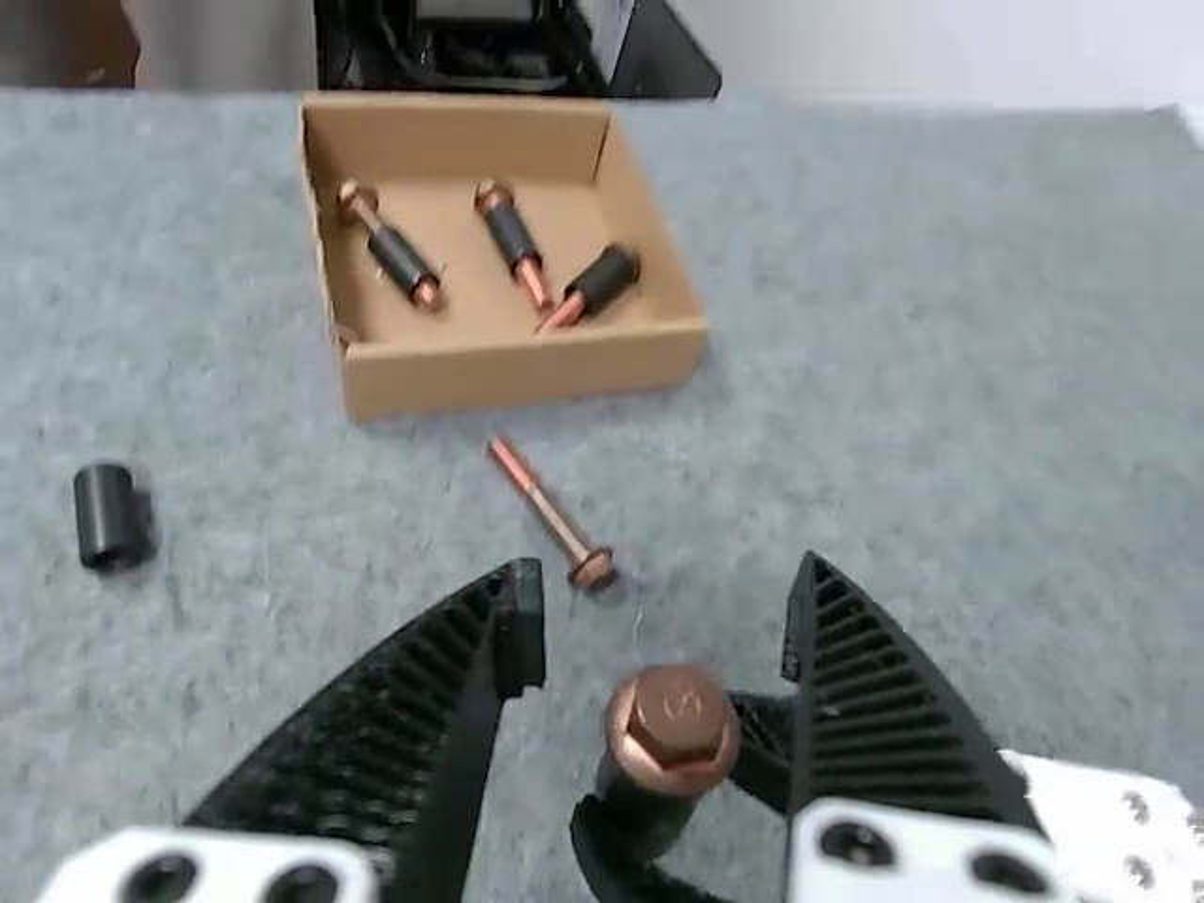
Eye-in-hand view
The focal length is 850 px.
Is the statement that the copper bolt at 670,715 outsizes the cardboard box at 424,149 in real life untrue? yes
If both were equally far from the lens, would the copper bolt at 670,715 block more of the view behind it than the cardboard box at 424,149? no
